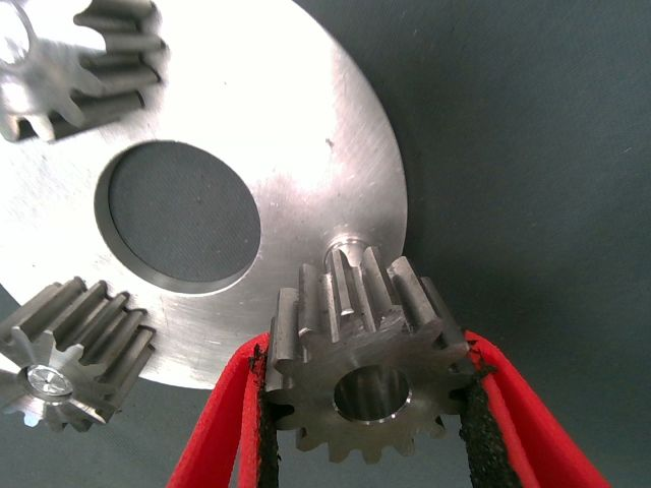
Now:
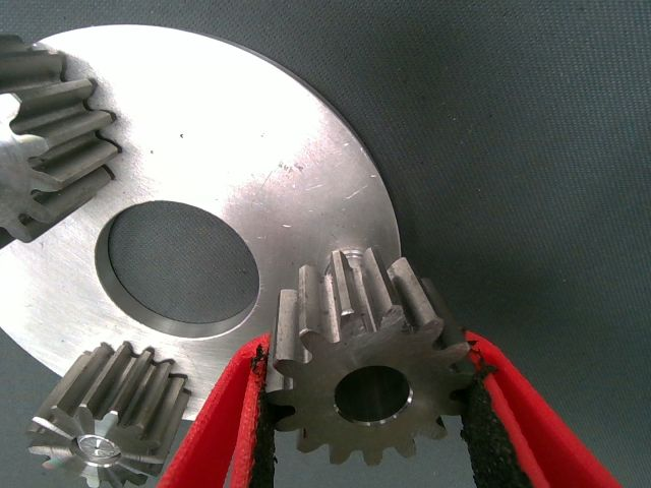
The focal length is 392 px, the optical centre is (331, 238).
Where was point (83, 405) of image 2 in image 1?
[49, 332]
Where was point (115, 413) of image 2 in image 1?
[81, 347]
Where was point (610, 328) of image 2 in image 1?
[597, 287]
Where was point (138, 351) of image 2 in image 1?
[113, 293]
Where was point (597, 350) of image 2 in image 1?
[584, 310]
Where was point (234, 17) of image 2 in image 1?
out of view
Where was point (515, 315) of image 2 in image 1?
[500, 269]
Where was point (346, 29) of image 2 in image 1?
out of view
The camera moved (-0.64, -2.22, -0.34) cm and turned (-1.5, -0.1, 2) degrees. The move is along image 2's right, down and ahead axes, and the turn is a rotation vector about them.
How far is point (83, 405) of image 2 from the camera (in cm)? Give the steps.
Same point in image 1: (49, 332)
Lens distortion: small
With the camera's turn undone = (49, 332) rotated by (1.5, 0.1, -2) degrees = (55, 331)
Parallax in y = 331 - 405 = -74 px
Pixels from centre = 331 - 238 = 93 px
Depth = (focal length * move down - pixels from centre * move ahead) / parallax = (392 * (-2.22) - 93 * (-0.34)) / (-74) = (-870.24 - (-31.62)) / (-74) = -838.62 / (-74) = 11.3 cm
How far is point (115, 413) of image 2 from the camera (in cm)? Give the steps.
Same point in image 1: (81, 347)
Lens distortion: small
With the camera's turn undone = (81, 347) rotated by (1.5, 0.1, -2) degrees = (87, 344)
Parallax in y = 344 - 413 = -69 px
Pixels from centre = 344 - 238 = 106 px
Depth = (focal length * move down - pixels from centre * move ahead) / parallax = (392 * (-2.22) - 106 * (-0.34)) / (-69) = (-870.24 - (-36.04)) / (-69) = -834.2 / (-69) = 12.1 cm
